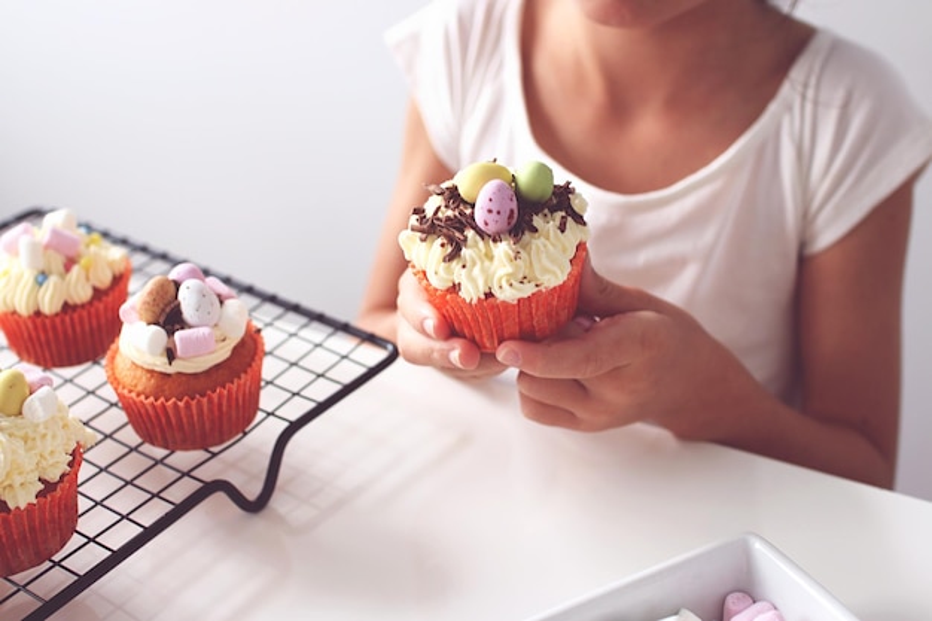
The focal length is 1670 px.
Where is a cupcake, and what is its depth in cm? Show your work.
Location: (499, 252)
Edges: (462, 170), (541, 338)
Apparent size = √((541 - 462)² + (338 - 170)²) = 186 px
Physical size ≈ 8.0 cm
Distance = focal length × physical size / apparent size = 1670 × 8.0 / 186 = 71.8 cm
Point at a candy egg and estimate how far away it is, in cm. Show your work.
Location: (478, 179)
Edges: (457, 186), (506, 169)
Apparent size = √((506 - 457)² + (186 - 169)²) = 52 px
Physical size ≈ 2.2 cm
Distance = focal length × physical size / apparent size = 1670 × 2.2 / 52 = 70.7 cm
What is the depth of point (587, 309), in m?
0.764
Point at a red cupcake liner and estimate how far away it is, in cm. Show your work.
Location: (509, 314)
Edges: (444, 317), (576, 301)
Apparent size = √((576 - 444)² + (317 - 301)²) = 133 px
Physical size ≈ 5.9 cm
Distance = focal length × physical size / apparent size = 1670 × 5.9 / 133 = 74.1 cm
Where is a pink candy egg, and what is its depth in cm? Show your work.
Location: (496, 207)
Edges: (493, 234), (499, 179)
Apparent size = √((499 - 493)² + (234 - 179)²) = 55 px
Physical size ≈ 2.3 cm
Distance = focal length × physical size / apparent size = 1670 × 2.3 / 55 = 69.8 cm
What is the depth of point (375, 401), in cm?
82.5
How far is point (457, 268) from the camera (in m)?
0.711
